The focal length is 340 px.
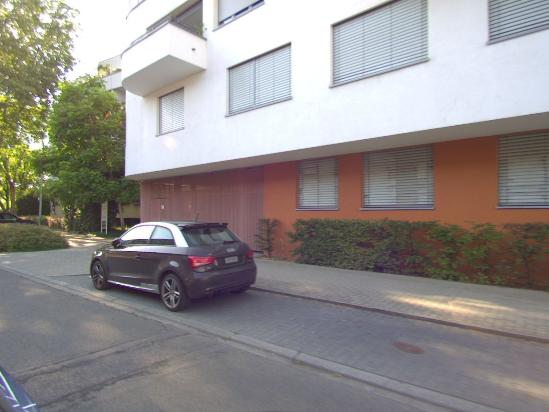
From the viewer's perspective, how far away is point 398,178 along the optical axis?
9028 mm

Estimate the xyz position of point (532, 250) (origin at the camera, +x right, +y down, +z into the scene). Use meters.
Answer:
(4.96, 0.82, 6.60)

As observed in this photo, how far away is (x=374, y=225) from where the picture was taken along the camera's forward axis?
849cm

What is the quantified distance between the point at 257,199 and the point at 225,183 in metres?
1.84

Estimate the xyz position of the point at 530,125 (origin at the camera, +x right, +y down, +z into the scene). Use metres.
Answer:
(5.05, -1.55, 6.75)

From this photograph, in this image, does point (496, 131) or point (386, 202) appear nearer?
point (496, 131)

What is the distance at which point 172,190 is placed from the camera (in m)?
15.7

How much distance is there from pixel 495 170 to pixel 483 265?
2.04 metres

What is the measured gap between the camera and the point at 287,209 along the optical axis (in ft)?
36.8

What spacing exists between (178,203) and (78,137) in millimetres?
7666

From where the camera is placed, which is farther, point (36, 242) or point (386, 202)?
point (36, 242)

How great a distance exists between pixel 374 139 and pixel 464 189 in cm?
233

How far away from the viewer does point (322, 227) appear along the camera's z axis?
9.52 meters

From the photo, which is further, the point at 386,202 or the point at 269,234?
the point at 269,234

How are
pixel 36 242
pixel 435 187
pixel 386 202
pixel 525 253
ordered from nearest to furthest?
pixel 525 253, pixel 435 187, pixel 386 202, pixel 36 242

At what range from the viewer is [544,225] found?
6.90m

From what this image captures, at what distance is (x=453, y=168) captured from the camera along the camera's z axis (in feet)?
26.4

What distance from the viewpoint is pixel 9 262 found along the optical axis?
37.3 ft

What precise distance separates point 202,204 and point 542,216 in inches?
437

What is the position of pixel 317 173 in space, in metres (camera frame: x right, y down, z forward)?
(1.35, -0.98, 10.64)

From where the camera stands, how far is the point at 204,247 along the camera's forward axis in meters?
5.53

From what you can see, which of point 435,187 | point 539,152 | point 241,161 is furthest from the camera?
point 241,161

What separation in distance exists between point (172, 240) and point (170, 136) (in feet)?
27.7
